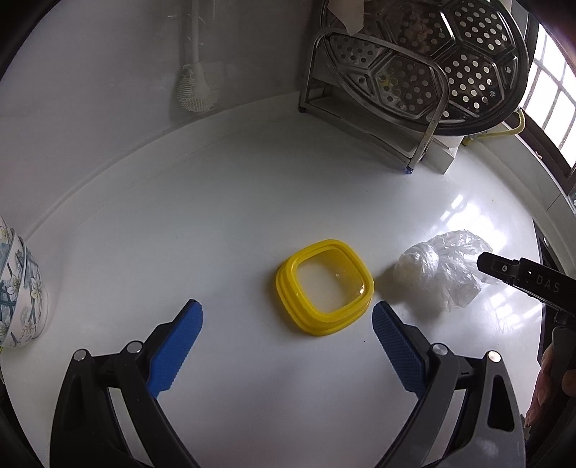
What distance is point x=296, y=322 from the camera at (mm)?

152 mm

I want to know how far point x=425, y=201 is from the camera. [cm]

24.9 cm

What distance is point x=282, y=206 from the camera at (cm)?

21.3 cm

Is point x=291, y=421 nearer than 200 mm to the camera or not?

Yes

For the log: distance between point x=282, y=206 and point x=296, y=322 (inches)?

4.4 in

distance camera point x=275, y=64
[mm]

245 mm

